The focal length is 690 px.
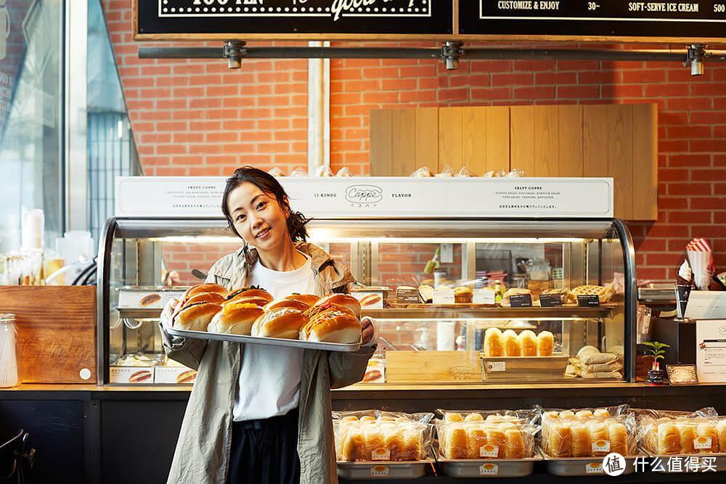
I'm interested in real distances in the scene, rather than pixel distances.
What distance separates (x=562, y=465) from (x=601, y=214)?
108 cm

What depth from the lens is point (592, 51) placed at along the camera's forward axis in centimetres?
246

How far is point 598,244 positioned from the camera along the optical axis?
3084mm

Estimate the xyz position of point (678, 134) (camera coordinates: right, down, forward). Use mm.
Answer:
(2149, -732, 4703)

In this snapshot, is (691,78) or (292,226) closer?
(292,226)

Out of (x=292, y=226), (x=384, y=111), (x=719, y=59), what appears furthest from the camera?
(x=384, y=111)

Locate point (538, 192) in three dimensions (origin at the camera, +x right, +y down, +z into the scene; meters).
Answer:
(0.77, -0.22, 3.04)

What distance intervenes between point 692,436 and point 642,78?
2807 millimetres

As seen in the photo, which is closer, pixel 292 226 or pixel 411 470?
pixel 292 226

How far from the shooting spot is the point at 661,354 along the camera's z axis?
9.85 feet

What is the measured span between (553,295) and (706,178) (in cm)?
228

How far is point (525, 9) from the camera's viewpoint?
8.34ft

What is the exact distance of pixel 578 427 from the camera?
8.89 feet

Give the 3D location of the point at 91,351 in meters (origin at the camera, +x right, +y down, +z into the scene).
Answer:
(-1.15, 0.46, 2.92)

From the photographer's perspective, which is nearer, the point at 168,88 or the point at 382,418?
the point at 382,418

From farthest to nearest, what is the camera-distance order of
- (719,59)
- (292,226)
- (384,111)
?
1. (384,111)
2. (719,59)
3. (292,226)

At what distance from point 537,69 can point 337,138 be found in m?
1.45

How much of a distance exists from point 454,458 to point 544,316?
31.6 inches

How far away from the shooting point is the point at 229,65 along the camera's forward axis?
2461mm

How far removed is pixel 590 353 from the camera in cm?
301

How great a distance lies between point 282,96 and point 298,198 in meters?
2.05

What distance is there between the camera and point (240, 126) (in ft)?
16.0

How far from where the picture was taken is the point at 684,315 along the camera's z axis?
3059 mm
